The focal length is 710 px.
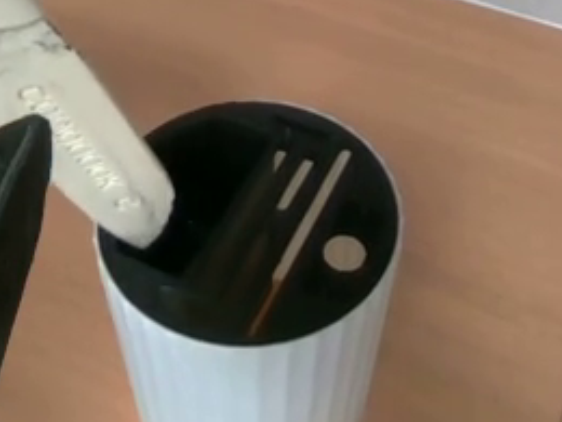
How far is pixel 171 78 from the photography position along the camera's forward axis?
690 mm

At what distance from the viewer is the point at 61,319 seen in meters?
0.519

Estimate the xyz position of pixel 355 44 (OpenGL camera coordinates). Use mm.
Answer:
(76, 169, -707)

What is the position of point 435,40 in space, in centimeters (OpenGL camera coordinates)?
(15.6, 17.2, -70.2)

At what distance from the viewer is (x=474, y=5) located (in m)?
0.711

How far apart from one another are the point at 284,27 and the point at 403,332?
36.0cm

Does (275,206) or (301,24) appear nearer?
(275,206)

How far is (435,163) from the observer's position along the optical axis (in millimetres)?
625

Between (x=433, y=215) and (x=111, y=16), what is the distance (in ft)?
1.328

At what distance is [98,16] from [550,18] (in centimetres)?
46.5

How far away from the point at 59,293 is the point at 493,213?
35.3 cm

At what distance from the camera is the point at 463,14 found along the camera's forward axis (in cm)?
71.0

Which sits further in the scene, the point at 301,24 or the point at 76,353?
the point at 301,24

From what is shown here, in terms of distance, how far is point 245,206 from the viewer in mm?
336

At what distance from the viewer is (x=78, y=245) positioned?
55.6 centimetres

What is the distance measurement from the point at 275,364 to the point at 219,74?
436mm

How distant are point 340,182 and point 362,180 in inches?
0.43

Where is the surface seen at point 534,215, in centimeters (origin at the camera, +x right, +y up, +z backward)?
(21.0, -0.3, -58.9)

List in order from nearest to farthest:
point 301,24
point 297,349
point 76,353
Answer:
point 297,349 < point 76,353 < point 301,24

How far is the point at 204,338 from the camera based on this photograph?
30.9 cm

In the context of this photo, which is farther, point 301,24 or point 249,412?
point 301,24

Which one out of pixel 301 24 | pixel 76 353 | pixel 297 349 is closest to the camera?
pixel 297 349

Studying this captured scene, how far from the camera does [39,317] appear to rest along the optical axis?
518 millimetres
